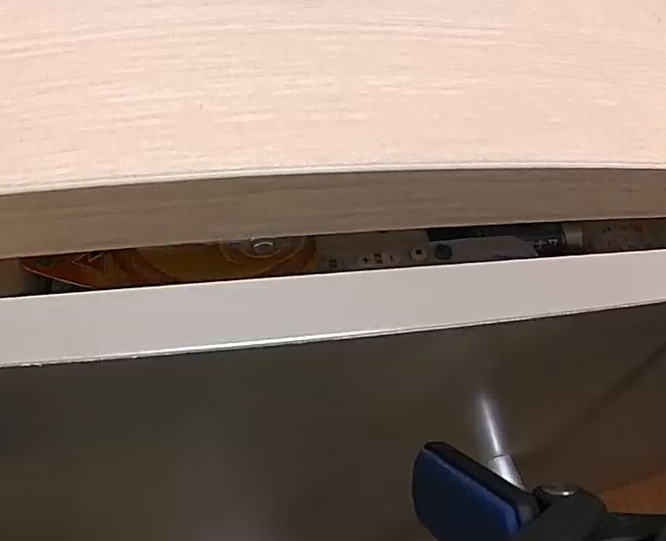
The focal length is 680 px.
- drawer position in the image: (287,389)
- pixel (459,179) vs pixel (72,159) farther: Pixel (459,179)
